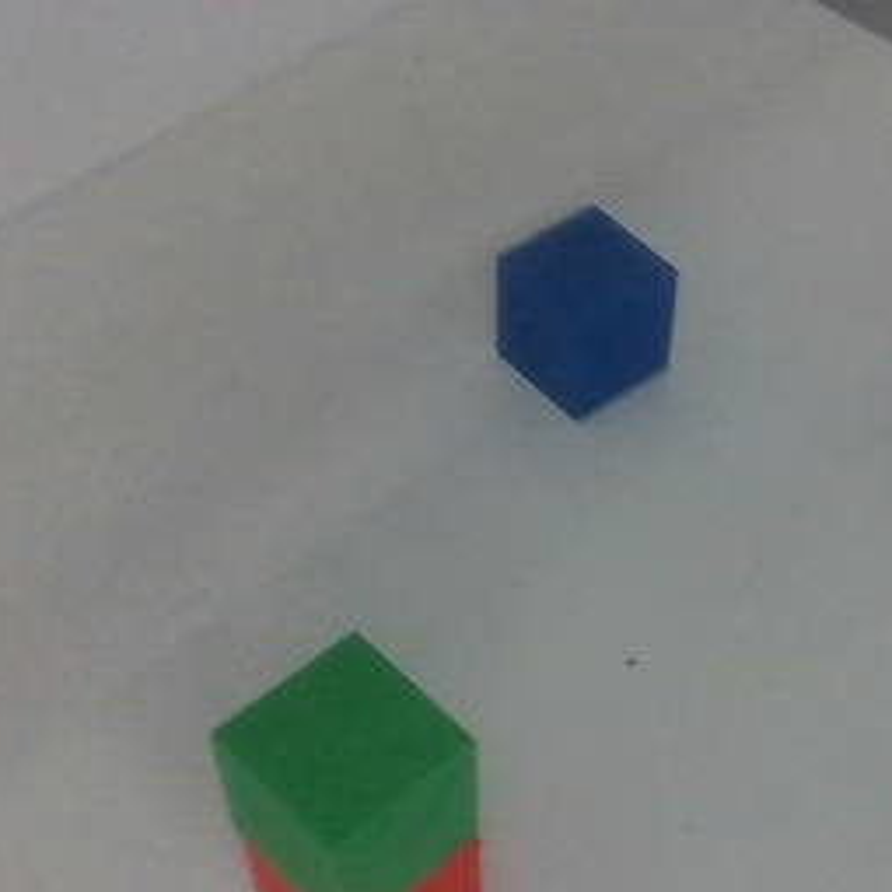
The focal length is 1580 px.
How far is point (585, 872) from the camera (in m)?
0.504
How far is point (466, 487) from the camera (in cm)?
59.7
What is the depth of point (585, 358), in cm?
59.5
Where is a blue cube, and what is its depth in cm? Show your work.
Position in the image: (582, 281)
Endpoints: (504, 358), (663, 263)
Span in pixels = sqrt((663 - 504)^2 + (358 - 263)^2) = 185 px
Actual span: about 7.5 cm
Depth = focal length * actual span / span in pixels = 1580 * 7.5 / 185 = 64.1 cm
